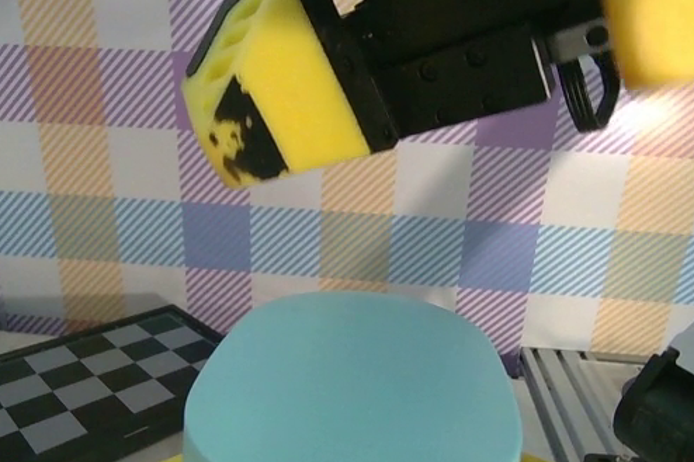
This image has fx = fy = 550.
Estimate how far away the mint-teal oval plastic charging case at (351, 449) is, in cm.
5.7
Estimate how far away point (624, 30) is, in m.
0.070
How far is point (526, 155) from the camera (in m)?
0.631
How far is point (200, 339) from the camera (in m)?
0.605
